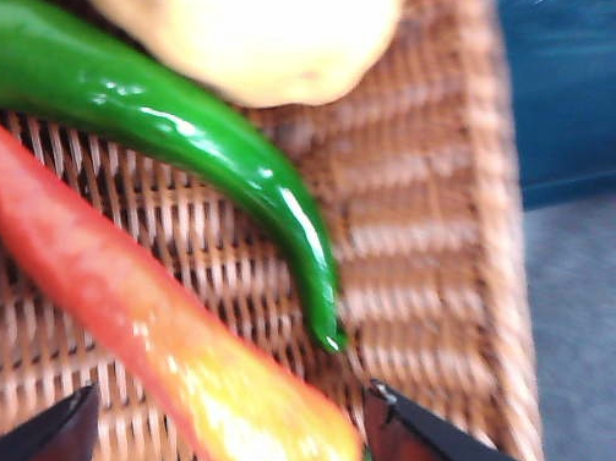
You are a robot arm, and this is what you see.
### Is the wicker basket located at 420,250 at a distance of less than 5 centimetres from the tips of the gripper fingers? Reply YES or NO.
NO

